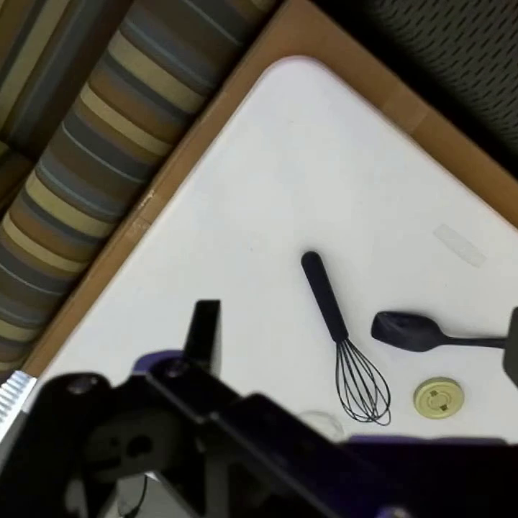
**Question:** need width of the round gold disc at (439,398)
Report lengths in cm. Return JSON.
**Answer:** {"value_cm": 6.9}

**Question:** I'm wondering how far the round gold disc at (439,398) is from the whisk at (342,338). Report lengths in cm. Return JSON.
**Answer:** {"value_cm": 17.3}

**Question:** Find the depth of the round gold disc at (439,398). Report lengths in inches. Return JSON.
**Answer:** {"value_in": 28.2}

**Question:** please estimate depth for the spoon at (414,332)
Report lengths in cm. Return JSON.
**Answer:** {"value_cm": 65.6}

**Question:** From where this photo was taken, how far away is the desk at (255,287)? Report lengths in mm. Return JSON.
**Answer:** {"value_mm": 656}

